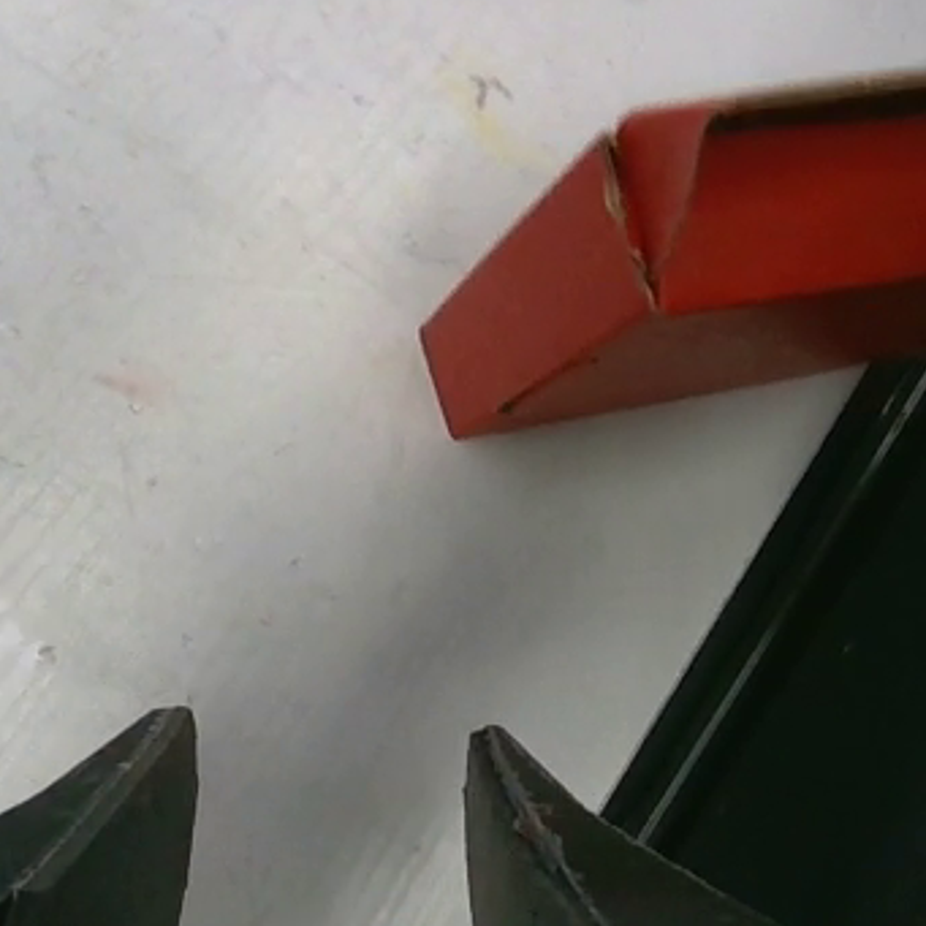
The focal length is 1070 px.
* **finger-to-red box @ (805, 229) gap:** 0.096 meters
